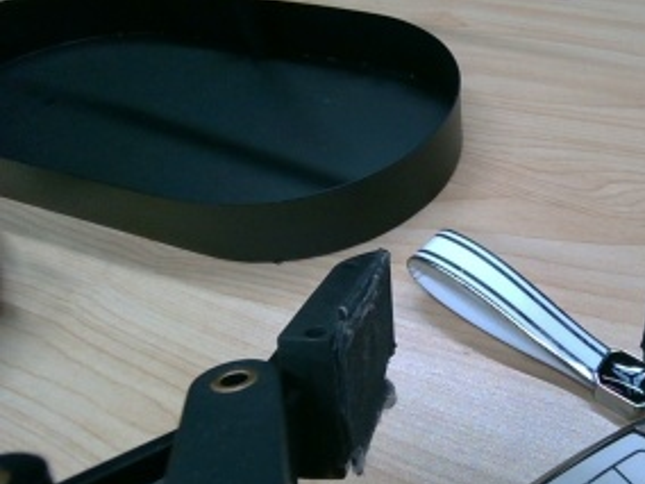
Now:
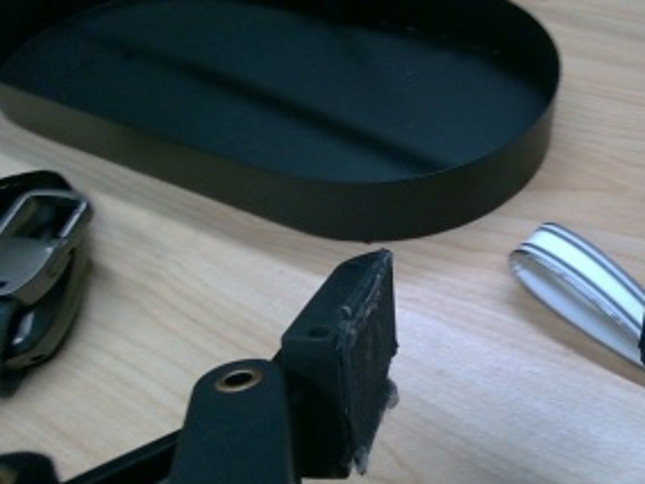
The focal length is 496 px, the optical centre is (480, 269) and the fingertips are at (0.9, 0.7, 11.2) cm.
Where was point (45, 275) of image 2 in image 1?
out of view
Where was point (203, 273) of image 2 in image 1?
[112, 304]
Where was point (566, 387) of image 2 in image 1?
[466, 386]
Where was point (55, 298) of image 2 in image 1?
out of view
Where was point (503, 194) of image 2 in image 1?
[412, 206]
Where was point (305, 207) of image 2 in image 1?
[218, 232]
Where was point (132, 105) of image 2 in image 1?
[52, 148]
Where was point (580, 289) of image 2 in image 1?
[475, 291]
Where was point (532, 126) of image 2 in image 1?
[434, 135]
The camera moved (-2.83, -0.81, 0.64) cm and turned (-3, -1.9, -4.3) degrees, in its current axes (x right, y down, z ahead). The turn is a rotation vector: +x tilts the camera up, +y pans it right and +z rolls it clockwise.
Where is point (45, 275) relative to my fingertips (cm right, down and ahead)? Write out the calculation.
Same point in image 1: out of view, so can't triangulate
Estimated depth ≈ 14.5 cm
Right of the camera ≈ -12.9 cm
Down from the camera ≈ 0.2 cm
From the fingertips = (right, down, depth) - fingertips = (-12.9, 0.2, 14.5) - (0.9, 0.7, 11.2) = (-13.8, -0.5, 3.3) cm
Would the fingertips close on that exact spot? no
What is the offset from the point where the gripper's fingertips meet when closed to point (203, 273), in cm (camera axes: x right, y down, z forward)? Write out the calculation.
Same point in image 1: (112, 304)
Lens distortion: small
With the camera's turn undone = (112, 304) rotated by (3, 1.9, 4.3) degrees = (137, 251)
Parallax in x = 137 - 203 = -66 px
Pixels from centre = 137 - 480 = -343 px
Depth = (focal length · move right - pixels from centre · move ahead) / parallax = (496 · (-2.83) - (-343) · 0.64) / (-66) = (-1403.68 - (-219.52)) / (-66) = -1184.16 / (-66) = 17.9 cm
Right of the camera = (x - centre x) · depth / focal length = (203 - 480) · 17.9 / 496 = -10.0 cm
Down from the camera = (y - centre y) · depth / focal length = (273 - 269) · 17.9 / 496 = 0.1 cm
From the fingertips = (right, down, depth) - fingertips = (-10.0, 0.1, 17.9) - (0.9, 0.7, 11.2) = (-10.9, -0.6, 6.7) cm
Would the fingertips close on that exact spot? no
